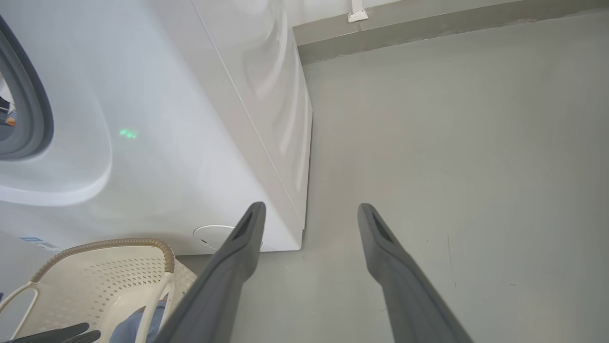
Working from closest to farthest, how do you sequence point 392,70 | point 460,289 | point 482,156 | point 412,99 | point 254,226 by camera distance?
point 254,226, point 460,289, point 482,156, point 412,99, point 392,70

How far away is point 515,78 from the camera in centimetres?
52.6

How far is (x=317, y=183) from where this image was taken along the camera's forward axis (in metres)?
0.489

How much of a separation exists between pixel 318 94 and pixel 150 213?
54.6 cm

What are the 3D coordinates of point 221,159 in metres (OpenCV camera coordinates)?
(-0.079, -0.010, 0.225)

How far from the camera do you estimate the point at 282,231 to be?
13.28 inches

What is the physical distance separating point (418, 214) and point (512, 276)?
0.463 feet

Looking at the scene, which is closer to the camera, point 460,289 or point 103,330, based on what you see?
point 460,289

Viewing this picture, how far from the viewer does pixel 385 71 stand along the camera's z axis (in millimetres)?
686

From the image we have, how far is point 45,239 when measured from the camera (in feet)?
1.399

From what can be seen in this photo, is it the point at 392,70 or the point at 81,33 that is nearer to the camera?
the point at 81,33

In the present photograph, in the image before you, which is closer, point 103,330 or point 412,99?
point 103,330

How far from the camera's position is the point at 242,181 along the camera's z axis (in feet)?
0.822

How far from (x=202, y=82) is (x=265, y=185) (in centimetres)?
13.0

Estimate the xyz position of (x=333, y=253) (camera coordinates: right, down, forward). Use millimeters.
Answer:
(50, 139, 387)

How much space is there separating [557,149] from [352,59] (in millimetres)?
592

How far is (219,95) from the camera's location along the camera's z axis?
19.0cm

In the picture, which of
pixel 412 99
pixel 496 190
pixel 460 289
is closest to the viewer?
pixel 460 289

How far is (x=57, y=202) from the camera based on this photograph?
316 millimetres

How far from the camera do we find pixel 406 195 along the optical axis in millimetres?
417

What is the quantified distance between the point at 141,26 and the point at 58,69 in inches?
4.22

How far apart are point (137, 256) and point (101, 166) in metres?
0.189

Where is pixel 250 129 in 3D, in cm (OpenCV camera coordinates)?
(-5.5, -4.2, 24.0)
